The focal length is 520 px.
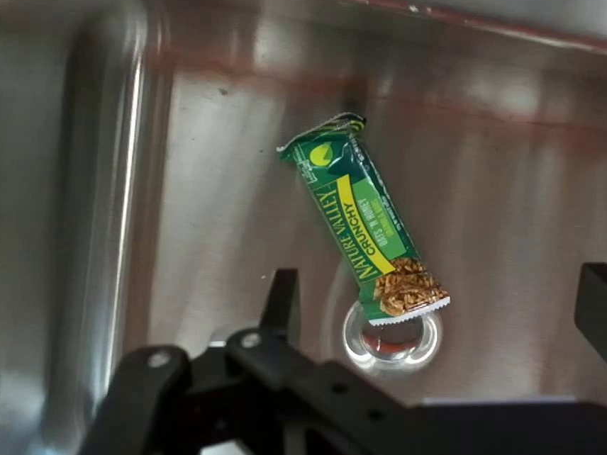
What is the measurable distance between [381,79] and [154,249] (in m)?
0.177

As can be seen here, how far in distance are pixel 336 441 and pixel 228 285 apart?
26.4 cm

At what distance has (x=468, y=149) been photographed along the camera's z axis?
313 millimetres

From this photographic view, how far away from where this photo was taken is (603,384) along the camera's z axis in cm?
33.9

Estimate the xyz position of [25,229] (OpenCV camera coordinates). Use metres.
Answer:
(-0.137, 0.001, 0.269)

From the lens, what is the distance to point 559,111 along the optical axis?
304 millimetres

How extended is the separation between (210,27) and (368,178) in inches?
4.79

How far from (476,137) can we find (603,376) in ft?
0.611

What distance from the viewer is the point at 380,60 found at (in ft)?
1.000

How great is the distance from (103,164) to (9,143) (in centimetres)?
6.0

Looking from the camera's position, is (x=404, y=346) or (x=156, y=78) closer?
(x=156, y=78)

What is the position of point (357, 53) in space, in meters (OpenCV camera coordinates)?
(0.032, -0.102, 0.305)

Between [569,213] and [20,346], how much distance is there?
0.325m

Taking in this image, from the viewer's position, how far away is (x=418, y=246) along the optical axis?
1.078ft

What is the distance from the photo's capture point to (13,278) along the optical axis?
266 mm

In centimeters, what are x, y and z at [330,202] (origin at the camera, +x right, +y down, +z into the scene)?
(1.6, -1.5, 30.5)

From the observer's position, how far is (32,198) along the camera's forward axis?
268mm

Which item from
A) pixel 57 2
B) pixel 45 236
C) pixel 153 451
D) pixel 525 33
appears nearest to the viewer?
pixel 153 451

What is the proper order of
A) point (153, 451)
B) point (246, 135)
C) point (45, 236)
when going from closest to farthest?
point (153, 451)
point (45, 236)
point (246, 135)

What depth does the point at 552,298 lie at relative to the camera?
330mm

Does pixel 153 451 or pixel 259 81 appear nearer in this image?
pixel 153 451

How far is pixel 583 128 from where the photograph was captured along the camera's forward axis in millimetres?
305

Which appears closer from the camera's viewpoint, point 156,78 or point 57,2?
point 57,2
